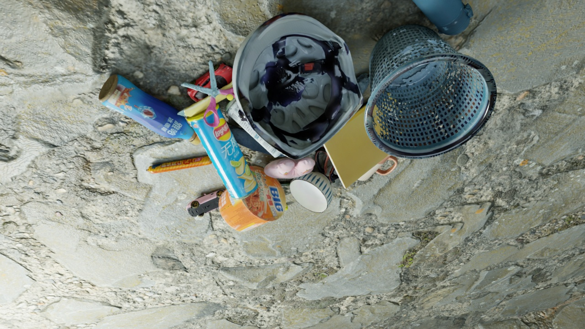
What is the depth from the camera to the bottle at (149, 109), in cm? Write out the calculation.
Opposite edges: (103, 84), (199, 143)
Physical size parallel to the image plane ≈ 22.7 cm
Size in the image = √((199 − 103)² + (143 − 84)²) = 113 px
Focal length ≈ 420 px
Distance from the camera = focal length × physical size / size in the image = 420 × 22.7 / 113 = 84.4 cm
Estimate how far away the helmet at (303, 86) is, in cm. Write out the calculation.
Opposite edges: (295, 12), (295, 159)
Physical size parallel to the image plane ≈ 27.3 cm
Size in the image = 159 − 12 = 147 px
Distance from the camera = focal length × physical size / size in the image = 420 × 27.3 / 147 = 78.0 cm
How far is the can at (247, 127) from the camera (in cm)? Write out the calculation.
Opposite edges: (228, 103), (276, 157)
Physical size parallel to the image plane ≈ 15.0 cm
Size in the image = √((276 − 228)² + (157 − 103)²) = 72 px
Distance from the camera = focal length × physical size / size in the image = 420 × 15.0 / 72 = 87.5 cm
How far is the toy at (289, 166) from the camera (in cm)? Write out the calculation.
Opposite edges: (263, 169), (313, 167)
Physical size parallel to the image plane ≈ 11.9 cm
Size in the image = √((313 − 263)² + (169 − 167)²) = 50 px
Distance from the camera = focal length × physical size / size in the image = 420 × 11.9 / 50 = 100.0 cm
